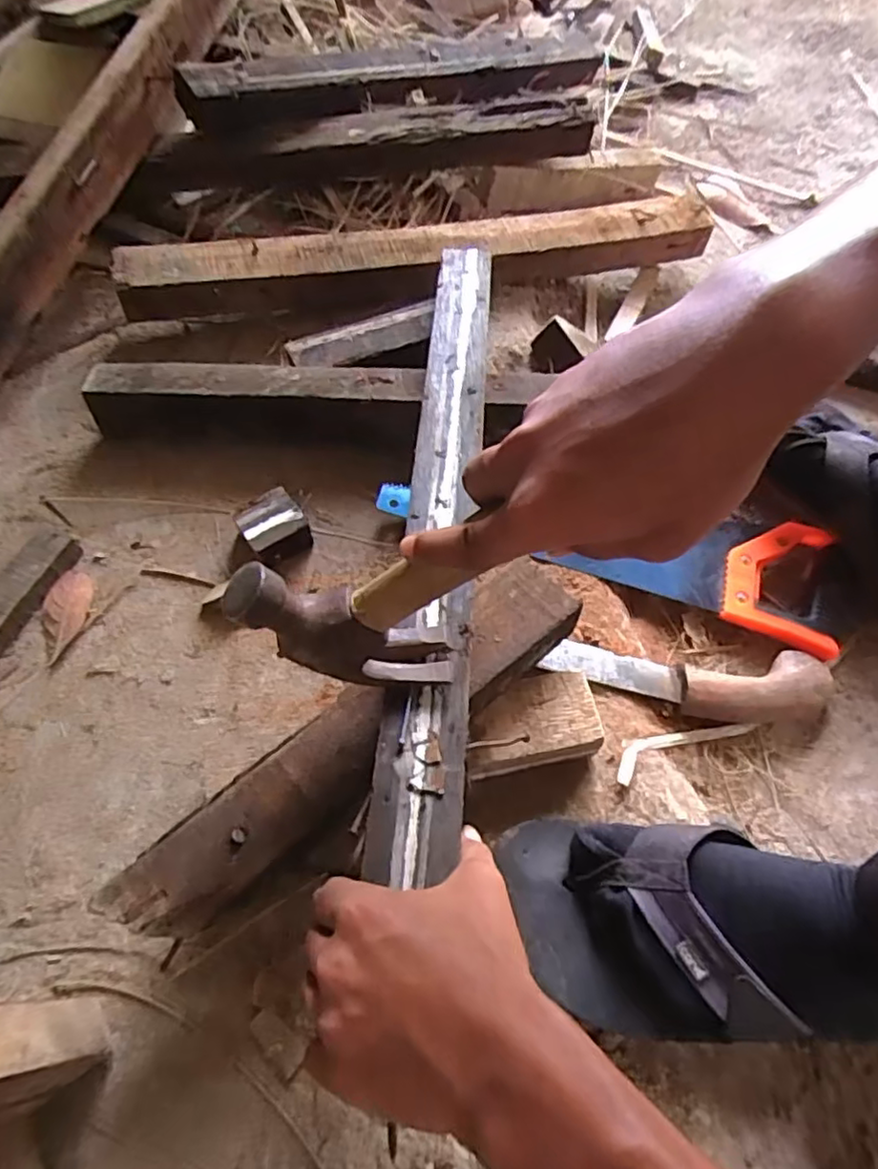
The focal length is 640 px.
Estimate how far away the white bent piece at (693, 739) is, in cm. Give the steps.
Endpoints: (618, 786), (754, 724)
True size ≈ 11.3 cm
Apparent size = √((754 − 618)² + (786 − 724)²) = 149 px
Distance from the camera = focal length × true size / apparent size = 640 × 11.3 / 149 = 48.5 cm
